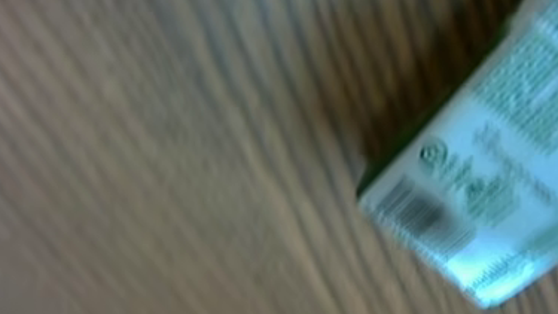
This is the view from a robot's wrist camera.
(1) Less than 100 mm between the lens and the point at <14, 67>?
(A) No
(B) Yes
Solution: (A)
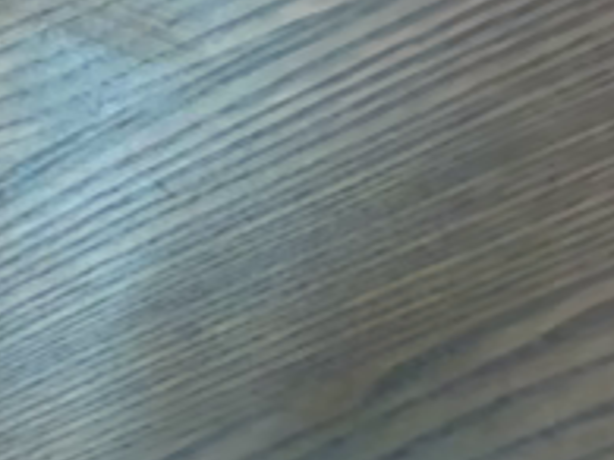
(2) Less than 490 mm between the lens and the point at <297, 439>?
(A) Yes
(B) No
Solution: (A)
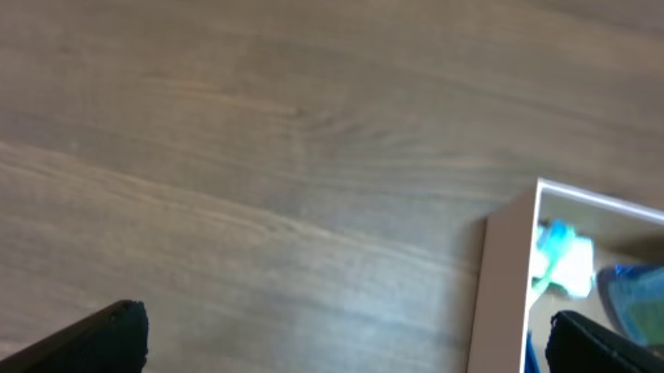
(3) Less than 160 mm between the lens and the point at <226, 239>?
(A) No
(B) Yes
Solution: (A)
